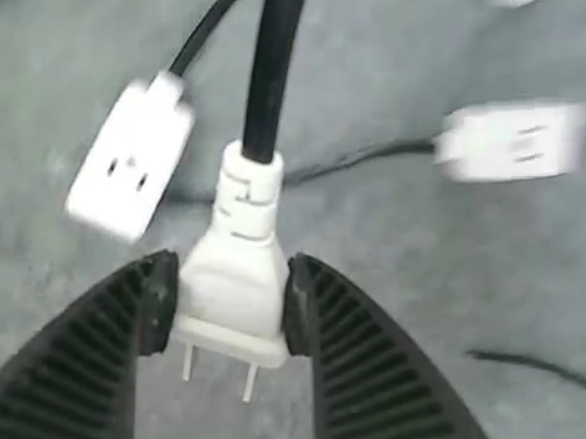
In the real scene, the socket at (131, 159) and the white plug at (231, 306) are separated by 12.1 cm, point to point.
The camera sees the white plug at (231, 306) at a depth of 12.8 cm.
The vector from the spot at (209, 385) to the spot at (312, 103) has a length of 12.9 cm.
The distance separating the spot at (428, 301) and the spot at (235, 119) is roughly 12.4 cm.
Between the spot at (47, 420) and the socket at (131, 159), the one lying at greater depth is the socket at (131, 159).
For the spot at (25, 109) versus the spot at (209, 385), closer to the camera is the spot at (25, 109).
